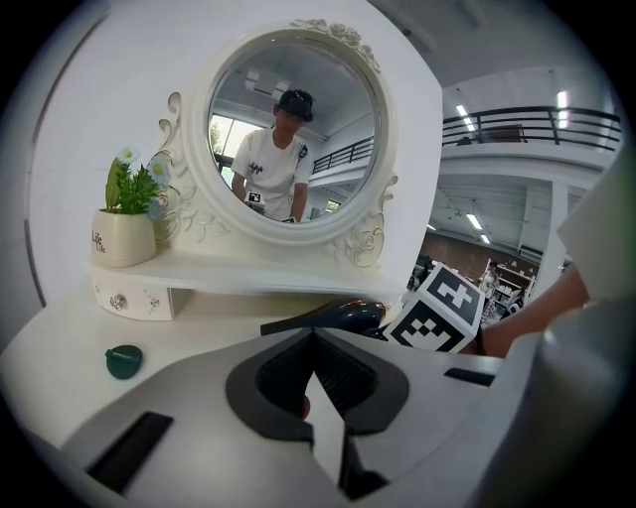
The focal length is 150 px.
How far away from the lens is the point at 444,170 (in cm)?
200.5

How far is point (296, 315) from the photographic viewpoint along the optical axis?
32.0 centimetres

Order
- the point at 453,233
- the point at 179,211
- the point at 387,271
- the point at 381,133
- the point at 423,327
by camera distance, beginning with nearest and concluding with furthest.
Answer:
the point at 423,327, the point at 179,211, the point at 381,133, the point at 387,271, the point at 453,233

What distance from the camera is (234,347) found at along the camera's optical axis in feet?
0.22

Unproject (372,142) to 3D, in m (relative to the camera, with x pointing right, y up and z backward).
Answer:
(0.171, 0.334, -0.373)

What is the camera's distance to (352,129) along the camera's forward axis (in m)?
0.36

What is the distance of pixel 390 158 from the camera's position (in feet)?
1.22

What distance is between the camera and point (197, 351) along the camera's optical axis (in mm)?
158

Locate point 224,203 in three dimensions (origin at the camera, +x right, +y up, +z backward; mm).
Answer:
(-177, 97, -258)

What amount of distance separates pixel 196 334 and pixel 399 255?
65.6 centimetres

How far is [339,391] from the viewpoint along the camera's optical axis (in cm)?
6.8

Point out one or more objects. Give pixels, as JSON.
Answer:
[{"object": "round mirror", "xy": [293, 138]}]

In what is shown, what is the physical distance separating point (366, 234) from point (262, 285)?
1.059 feet

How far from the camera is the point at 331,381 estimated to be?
0.08 meters

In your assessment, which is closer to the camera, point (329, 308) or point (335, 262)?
point (329, 308)

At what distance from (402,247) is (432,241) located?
6.19m

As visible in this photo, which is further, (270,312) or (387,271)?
(387,271)

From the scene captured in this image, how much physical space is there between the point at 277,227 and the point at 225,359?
0.948 feet
